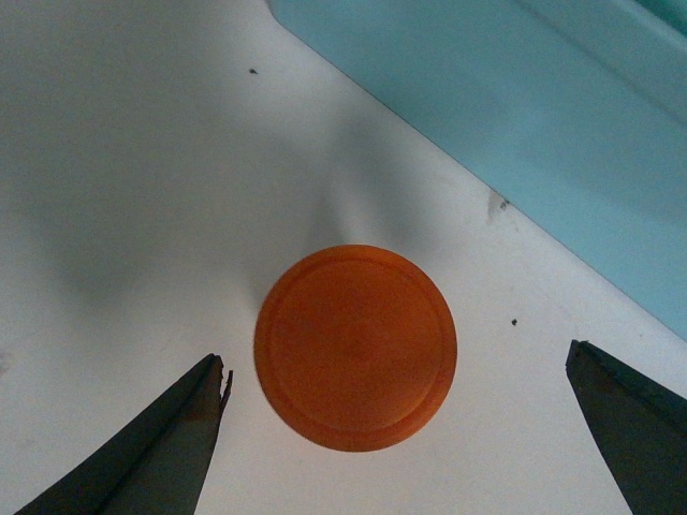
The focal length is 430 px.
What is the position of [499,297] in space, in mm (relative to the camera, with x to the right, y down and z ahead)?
(69, 16, 189)

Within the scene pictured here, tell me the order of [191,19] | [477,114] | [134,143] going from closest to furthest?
[477,114] → [134,143] → [191,19]

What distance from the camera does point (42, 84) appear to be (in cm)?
19.2

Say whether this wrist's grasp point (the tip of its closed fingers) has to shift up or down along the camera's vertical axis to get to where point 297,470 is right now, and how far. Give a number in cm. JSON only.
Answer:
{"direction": "down", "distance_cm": 5.7}

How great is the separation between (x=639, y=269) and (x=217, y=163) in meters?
0.18

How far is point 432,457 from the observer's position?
17.0 centimetres

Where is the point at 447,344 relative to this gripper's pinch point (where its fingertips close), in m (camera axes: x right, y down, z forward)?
(0.015, -0.004, -0.004)

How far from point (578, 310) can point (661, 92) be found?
0.11 m

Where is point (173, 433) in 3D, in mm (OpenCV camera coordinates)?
(-31, 31, 76)

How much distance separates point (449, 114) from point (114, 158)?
14.5cm

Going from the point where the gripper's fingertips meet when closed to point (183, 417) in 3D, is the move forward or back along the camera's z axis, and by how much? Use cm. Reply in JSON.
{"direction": "back", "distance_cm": 2.1}

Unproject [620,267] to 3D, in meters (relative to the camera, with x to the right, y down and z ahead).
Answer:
(0.119, 0.002, 0.182)

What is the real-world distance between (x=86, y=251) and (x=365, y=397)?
14.2 cm

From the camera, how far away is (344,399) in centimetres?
9.2

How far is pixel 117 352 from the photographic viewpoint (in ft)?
0.54

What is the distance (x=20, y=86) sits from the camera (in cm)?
19.1

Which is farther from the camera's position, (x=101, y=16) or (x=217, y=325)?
(x=101, y=16)

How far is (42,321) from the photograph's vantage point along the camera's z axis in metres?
0.17

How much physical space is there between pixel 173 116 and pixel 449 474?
0.20m

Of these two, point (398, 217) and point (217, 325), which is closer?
point (217, 325)

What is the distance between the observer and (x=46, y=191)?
0.18m

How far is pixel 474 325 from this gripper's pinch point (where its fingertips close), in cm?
9.7

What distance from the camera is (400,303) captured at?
98mm

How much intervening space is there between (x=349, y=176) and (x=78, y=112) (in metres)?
0.12

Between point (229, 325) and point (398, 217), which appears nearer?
point (229, 325)

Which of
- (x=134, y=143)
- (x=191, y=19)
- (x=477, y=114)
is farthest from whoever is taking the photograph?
(x=191, y=19)

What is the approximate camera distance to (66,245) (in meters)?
0.17
